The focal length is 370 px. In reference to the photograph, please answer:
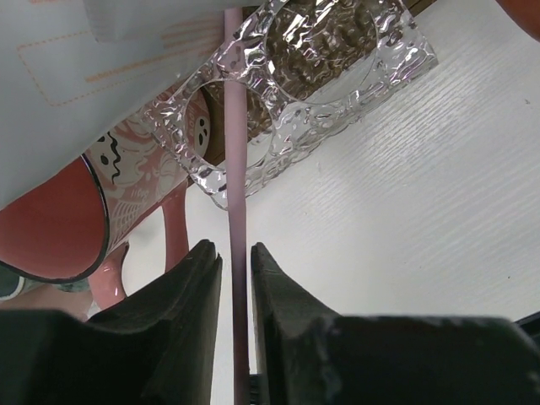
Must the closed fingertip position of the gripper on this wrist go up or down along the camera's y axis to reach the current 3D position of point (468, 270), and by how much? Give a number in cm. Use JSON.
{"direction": "down", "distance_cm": 3.1}

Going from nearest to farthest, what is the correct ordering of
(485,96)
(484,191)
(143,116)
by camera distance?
(143,116), (485,96), (484,191)

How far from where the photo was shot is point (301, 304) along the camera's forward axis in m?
0.084

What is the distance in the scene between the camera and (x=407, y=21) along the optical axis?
11.7cm

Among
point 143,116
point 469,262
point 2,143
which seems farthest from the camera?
point 469,262

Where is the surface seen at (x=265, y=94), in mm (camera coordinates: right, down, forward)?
(-2, -40, 135)

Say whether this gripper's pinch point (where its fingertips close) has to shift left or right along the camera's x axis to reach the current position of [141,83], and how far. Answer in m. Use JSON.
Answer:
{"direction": "left", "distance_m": 0.023}

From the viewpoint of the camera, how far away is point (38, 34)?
0.075 metres

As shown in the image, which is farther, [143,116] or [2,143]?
[143,116]

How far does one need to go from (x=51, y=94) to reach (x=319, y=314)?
0.249 feet

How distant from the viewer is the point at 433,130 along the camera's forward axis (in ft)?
0.763

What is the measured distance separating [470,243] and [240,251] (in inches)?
7.88

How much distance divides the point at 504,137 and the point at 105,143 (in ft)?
0.731

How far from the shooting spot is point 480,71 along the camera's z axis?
0.213 meters

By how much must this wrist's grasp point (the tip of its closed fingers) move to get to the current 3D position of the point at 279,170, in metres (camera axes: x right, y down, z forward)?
(0.019, -0.031, 0.006)

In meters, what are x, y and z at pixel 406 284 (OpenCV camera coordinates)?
(0.104, 0.063, 0.288)

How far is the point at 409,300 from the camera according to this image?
294 mm

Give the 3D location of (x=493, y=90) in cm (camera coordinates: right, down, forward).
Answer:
(12.7, -6.4, 21.7)

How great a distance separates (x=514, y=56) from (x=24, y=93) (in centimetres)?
23.5

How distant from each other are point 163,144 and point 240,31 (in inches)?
2.23

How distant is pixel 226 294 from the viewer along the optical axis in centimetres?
33.1

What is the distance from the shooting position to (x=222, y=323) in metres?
0.347

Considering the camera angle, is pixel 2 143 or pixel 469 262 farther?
pixel 469 262

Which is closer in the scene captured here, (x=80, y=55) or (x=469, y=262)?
(x=80, y=55)

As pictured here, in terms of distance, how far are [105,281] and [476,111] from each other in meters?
0.223

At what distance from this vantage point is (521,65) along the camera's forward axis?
208mm

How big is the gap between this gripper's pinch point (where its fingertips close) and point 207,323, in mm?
39
